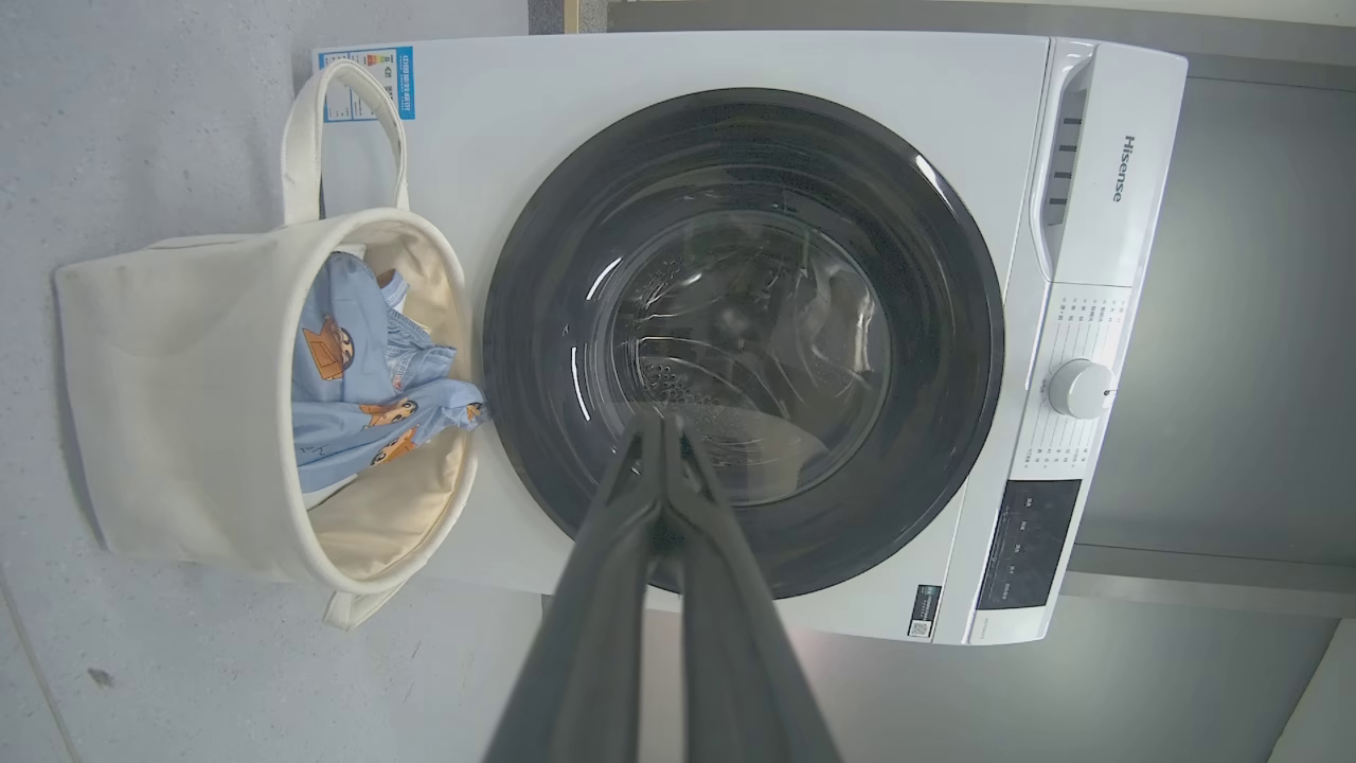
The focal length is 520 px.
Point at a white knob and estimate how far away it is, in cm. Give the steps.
Pixel: (1081, 383)
Endpoints: (1051, 380), (1112, 397)
Span in pixels = √((1112 − 1051)² + (397 − 380)²) = 63 px
Physical span ≈ 5.6 cm
Depth = focal length × physical span / span in pixels = 520 × 5.6 / 63 = 46.2 cm
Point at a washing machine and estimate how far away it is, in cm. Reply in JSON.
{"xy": [798, 231], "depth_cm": 49.4}
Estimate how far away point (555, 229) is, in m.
0.486
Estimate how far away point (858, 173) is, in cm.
45.1
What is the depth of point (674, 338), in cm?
55.7
